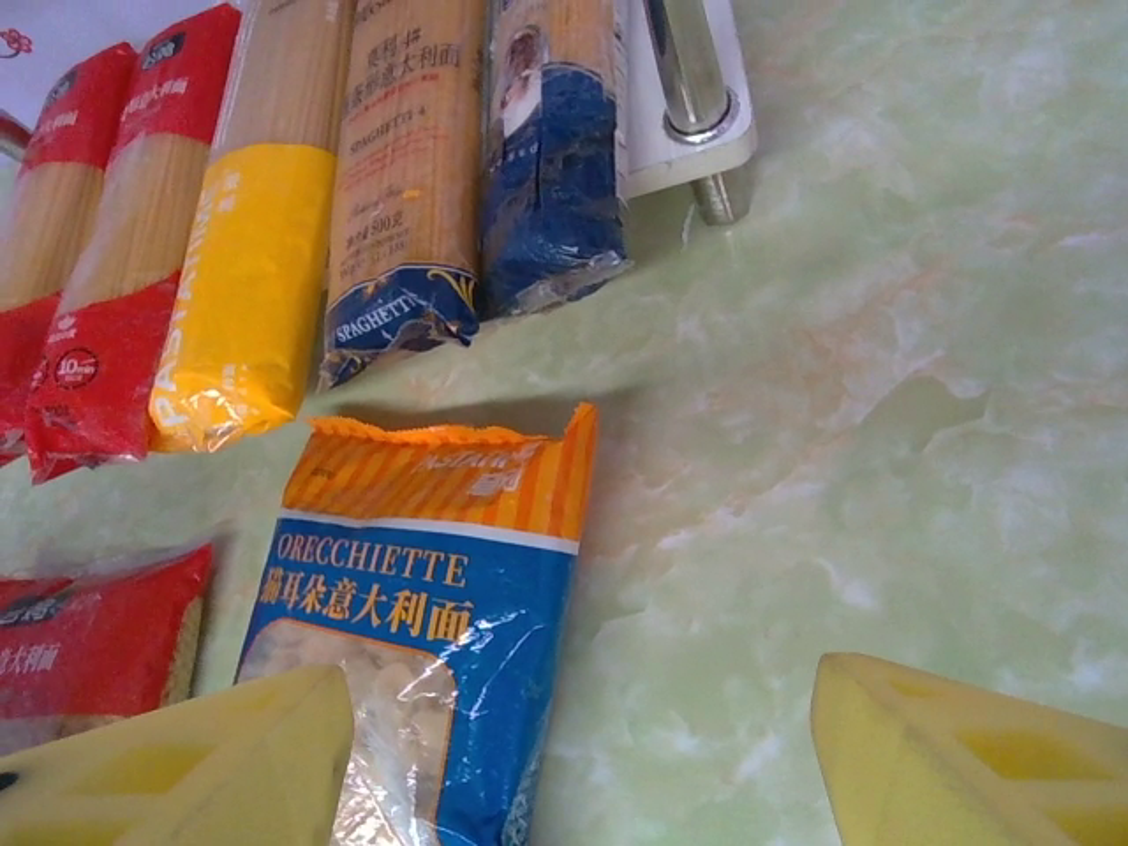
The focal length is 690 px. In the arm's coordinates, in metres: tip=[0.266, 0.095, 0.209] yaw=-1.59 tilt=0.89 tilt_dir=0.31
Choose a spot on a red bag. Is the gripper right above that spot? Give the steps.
Red bag: pixel (96, 647)
Where the gripper would land: (777, 699)
Gap right in the image ≈ -0.318 m
Gap up in the image ≈ 0.031 m
Image right, in the arm's axes = (cos(yaw), sin(yaw)) = (cos(-1.59), sin(-1.59)) = (-0.019, -1.000)
Image up, in the arm's axes = (-sin(yaw), cos(yaw)) = (1.000, -0.019)
Move = gap right × image right + gap up × image up = -0.318 × (-0.019, -1.000) + 0.031 × (1.000, -0.019) = (0.037, 0.317) m
New position = tip + move = (0.266, 0.095) + (0.037, 0.317) = (0.303, 0.412) m
Distance to move = √(0.037² + 0.317²) = 0.319 m
Lined up (within 0.02 m)? 0.319 ≥ 0.02, so no
